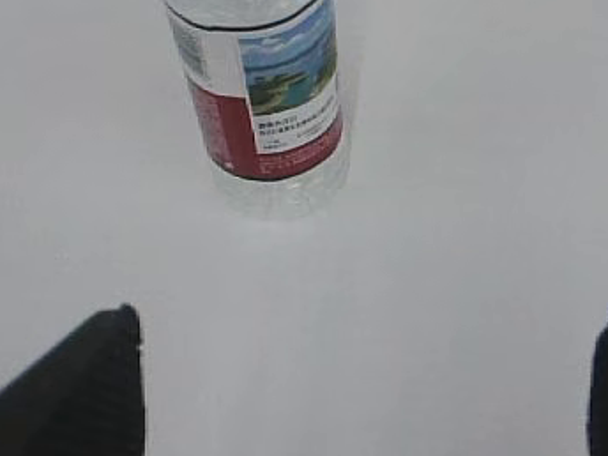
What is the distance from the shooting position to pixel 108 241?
0.40 m

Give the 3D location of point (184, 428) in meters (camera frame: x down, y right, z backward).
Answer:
(0.077, -0.045, -0.348)

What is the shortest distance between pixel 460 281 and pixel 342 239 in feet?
0.18

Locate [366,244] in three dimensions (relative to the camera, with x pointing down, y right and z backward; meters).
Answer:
(0.007, 0.028, -0.385)

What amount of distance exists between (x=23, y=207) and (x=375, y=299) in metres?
0.17

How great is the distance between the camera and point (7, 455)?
0.09 meters

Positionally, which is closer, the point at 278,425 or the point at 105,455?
the point at 105,455

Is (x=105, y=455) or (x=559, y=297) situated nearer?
(x=105, y=455)

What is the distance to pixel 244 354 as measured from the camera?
0.36m

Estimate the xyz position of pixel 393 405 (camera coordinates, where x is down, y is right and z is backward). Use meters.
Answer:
(0.069, 0.035, -0.345)

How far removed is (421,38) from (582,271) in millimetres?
156

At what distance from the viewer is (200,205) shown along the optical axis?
403 millimetres

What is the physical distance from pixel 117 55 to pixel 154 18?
0.03m

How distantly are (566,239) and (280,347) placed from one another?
0.13 meters

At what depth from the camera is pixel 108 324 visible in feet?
0.38

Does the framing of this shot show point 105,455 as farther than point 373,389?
No

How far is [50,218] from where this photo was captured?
15.96 inches

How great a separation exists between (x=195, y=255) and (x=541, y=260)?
0.15 m

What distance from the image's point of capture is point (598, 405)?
0.12 metres

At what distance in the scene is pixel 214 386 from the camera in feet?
1.17

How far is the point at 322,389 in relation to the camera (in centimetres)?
35.1
